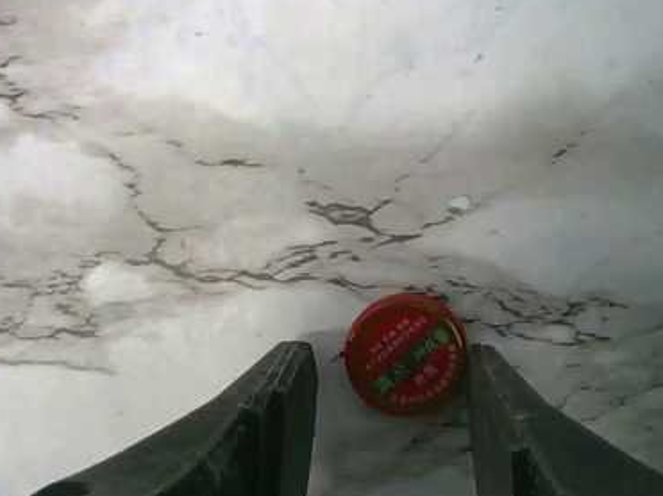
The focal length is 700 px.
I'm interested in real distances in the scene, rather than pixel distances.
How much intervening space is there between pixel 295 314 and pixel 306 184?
0.03 metres

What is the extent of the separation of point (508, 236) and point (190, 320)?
0.07 m

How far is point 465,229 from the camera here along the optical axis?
151 millimetres

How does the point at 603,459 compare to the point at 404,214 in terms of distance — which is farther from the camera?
the point at 404,214

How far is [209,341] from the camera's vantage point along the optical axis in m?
0.16

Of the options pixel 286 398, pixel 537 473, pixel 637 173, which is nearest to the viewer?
pixel 537 473

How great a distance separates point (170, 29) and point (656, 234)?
0.12 metres

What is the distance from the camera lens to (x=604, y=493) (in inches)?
2.64

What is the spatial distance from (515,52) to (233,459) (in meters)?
0.11

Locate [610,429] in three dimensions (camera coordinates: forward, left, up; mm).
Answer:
(149, -62, -41)

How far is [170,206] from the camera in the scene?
0.16 meters

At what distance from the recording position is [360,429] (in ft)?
0.51

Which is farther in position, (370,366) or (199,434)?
(370,366)

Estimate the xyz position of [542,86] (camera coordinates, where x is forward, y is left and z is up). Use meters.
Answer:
(0.149, -0.046, 0.035)

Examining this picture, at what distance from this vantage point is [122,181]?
15.8 centimetres

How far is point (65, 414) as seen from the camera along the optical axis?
160 millimetres

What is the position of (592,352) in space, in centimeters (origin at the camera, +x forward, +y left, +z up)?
(14.9, -5.8, -2.3)

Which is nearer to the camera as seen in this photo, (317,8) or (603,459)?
(603,459)

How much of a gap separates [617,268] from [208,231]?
0.09m

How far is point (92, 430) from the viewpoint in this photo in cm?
16.0

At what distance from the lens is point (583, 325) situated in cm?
14.9

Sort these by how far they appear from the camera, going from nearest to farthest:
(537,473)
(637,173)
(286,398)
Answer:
(537,473) < (286,398) < (637,173)

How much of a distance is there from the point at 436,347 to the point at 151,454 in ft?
0.24
